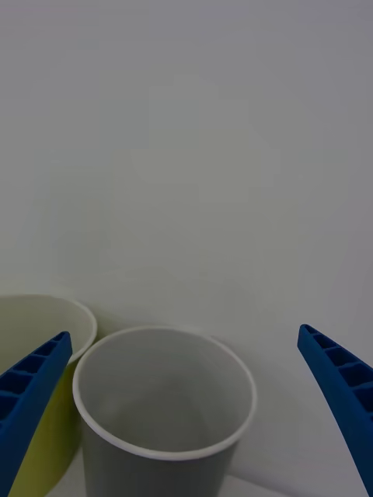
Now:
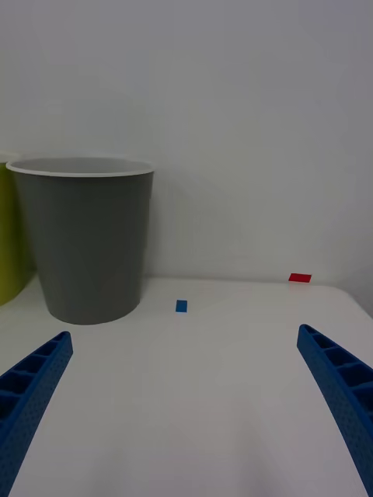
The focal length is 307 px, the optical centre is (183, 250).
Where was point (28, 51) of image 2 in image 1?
[125, 212]
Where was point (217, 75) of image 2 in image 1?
[351, 271]
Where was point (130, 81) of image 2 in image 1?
[235, 259]
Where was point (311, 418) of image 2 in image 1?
out of view
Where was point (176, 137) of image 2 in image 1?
[280, 328]
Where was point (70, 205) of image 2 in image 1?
[136, 474]
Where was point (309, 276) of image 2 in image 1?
out of view
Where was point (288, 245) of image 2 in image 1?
out of view
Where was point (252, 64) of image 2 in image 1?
out of view
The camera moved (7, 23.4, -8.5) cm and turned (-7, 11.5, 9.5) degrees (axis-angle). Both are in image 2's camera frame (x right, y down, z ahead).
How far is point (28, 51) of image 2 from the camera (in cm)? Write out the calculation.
Match in image 1: (125, 212)
Lens distortion: too large to triangulate
Depth by eye: about 48.0 cm
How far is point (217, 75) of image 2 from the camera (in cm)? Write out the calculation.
Match in image 1: (351, 271)
Lens distortion: small
Without the rotation = (351, 271) rotated by (7, -11.5, -9.5) degrees = (277, 212)
Shift in y = 212 - 75 = 137 px
Pixels from centre = 212 - 250 = -38 px
Depth = (focal length * move down - pixels from centre * move ahead) / shift = (307 * 23.4 - (-38) * (-8.5)) / 137 = (7183.8 - 323) / 137 = 6860.8 / 137 = 50.1 cm
